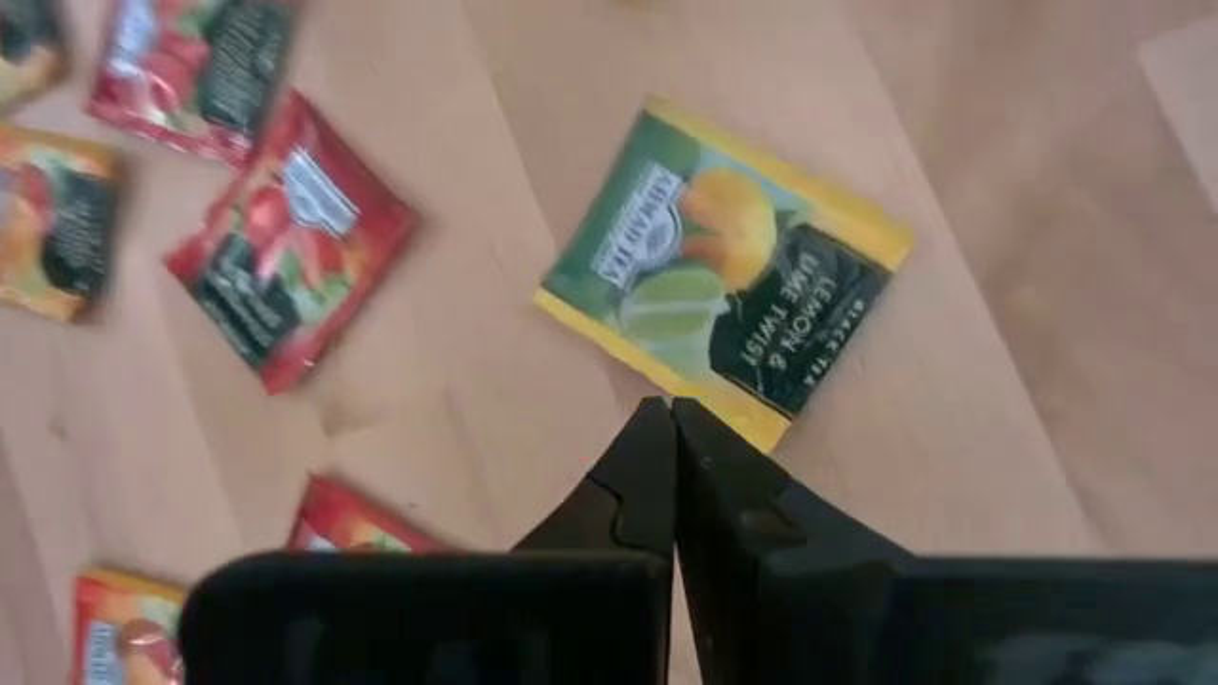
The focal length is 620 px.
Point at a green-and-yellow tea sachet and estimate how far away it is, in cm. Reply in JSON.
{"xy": [726, 267], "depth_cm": 15.7}
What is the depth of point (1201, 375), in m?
0.135
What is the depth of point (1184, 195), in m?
0.135
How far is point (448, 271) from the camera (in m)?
0.184
